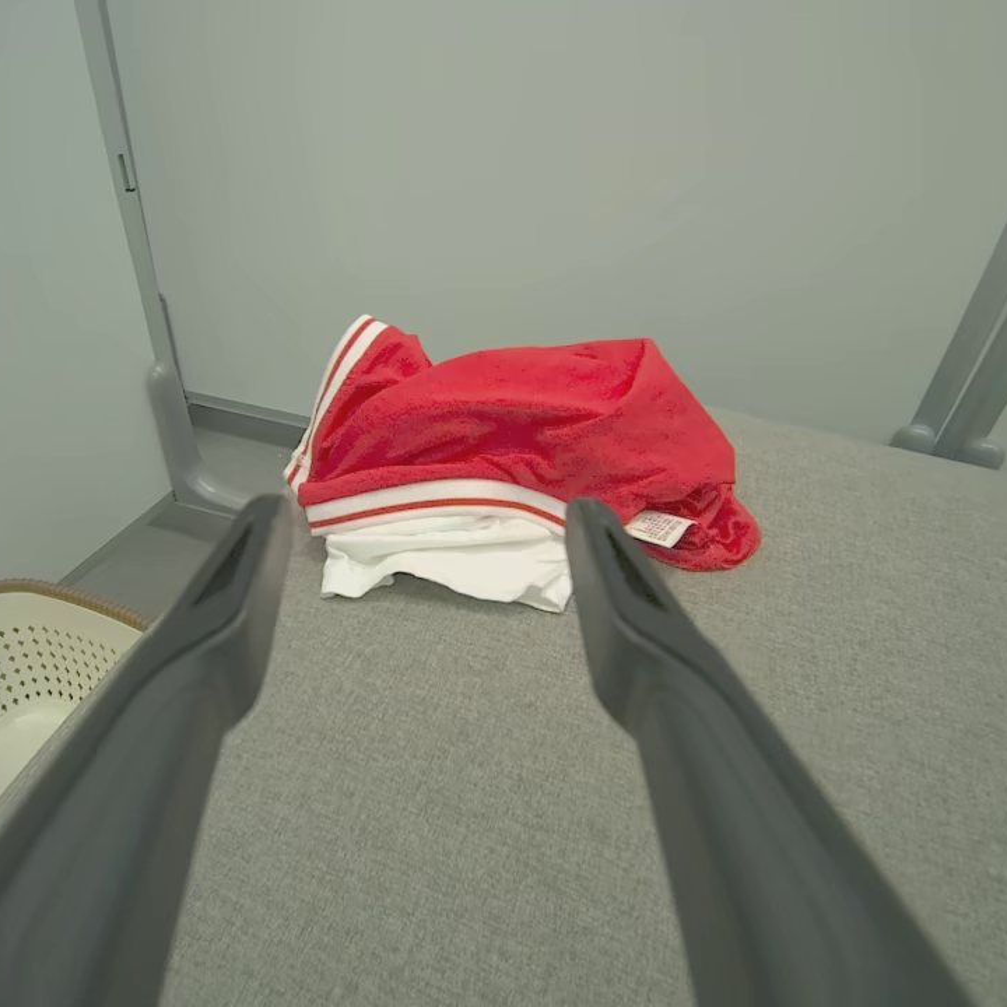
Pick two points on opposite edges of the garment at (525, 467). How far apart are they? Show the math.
Physical size ≈ 22.2 cm
Edge pixels: (295, 451), (732, 483)
Apparent size = √((732 - 295)² + (483 - 451)²) = 438 px
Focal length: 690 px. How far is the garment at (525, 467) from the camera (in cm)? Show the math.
Distance = focal length × physical size / apparent size = 690 × 22.2 / 438 = 35.0 cm
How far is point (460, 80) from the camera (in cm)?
71.3
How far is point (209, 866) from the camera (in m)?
0.238
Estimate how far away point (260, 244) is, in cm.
91.0
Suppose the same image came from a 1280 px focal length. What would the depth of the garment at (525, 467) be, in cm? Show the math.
Distance = focal length × physical size / apparent size = 1280 × 22.2 / 438 = 64.9 cm
